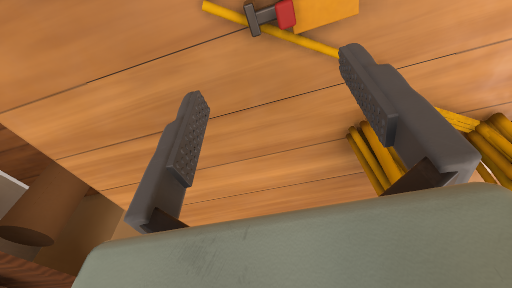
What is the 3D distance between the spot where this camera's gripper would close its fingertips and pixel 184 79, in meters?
0.185

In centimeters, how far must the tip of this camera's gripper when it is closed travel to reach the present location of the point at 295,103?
18.4

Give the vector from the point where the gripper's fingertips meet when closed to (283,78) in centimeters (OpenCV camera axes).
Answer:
(2.8, -4.6, 15.1)

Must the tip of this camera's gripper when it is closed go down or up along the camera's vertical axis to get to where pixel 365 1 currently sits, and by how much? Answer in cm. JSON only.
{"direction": "up", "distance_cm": 10.7}

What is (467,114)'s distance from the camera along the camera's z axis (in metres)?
0.321

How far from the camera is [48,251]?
1493 millimetres

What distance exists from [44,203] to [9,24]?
1360mm

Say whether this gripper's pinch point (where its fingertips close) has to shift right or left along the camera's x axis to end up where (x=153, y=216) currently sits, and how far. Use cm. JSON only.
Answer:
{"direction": "left", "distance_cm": 4.2}

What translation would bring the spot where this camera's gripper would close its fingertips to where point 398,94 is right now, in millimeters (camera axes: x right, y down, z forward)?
(43, 19, -53)

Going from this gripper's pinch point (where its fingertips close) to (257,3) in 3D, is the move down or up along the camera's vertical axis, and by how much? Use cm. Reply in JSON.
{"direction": "up", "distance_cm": 10.5}

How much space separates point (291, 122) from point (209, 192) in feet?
0.775

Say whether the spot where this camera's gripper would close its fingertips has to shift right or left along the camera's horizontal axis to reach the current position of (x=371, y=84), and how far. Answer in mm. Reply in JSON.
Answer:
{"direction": "right", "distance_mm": 38}

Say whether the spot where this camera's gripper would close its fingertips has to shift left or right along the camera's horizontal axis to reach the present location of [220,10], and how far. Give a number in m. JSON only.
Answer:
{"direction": "left", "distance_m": 0.043}

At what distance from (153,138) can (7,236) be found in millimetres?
1470

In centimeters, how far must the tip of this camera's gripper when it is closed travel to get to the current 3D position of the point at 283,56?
14.9

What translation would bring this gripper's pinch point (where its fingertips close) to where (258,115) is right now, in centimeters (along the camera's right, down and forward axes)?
(-0.3, -0.5, 19.1)

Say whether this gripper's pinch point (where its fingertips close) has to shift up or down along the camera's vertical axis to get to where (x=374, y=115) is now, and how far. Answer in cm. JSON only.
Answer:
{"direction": "down", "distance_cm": 2.6}

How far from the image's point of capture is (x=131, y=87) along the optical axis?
288 mm

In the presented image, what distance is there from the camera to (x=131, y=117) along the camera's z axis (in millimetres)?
322

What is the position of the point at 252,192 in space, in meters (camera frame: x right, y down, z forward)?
(-0.007, 0.100, 0.458)
